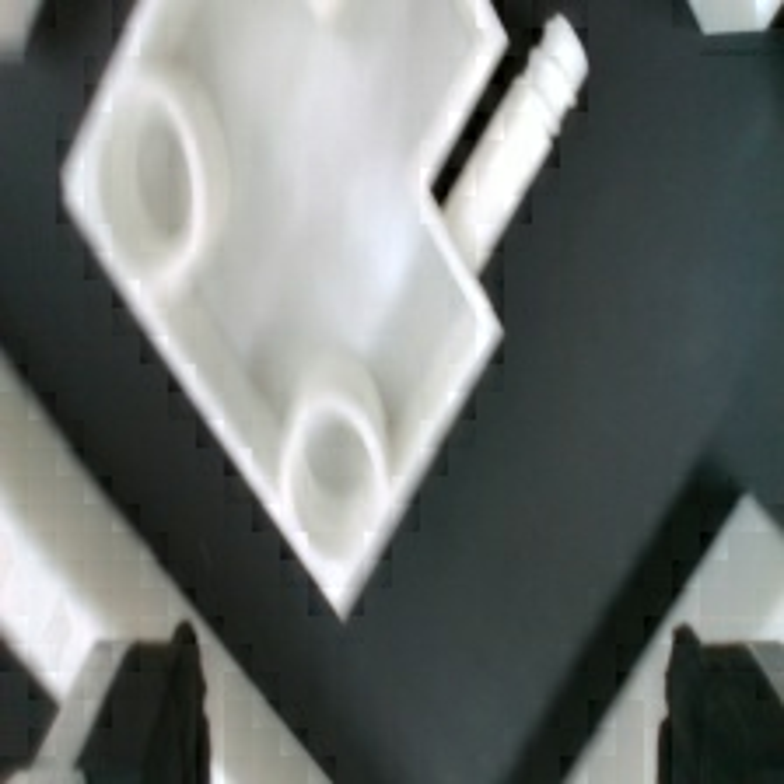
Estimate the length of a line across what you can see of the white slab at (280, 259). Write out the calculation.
True size ~ 12.5 cm
Opposite edges: (65, 189), (497, 331)
Apparent size = sqrt((497 - 65)**2 + (331 - 189)**2) = 455 px
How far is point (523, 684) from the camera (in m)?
0.211
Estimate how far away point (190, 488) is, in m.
0.197
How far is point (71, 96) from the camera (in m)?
0.174
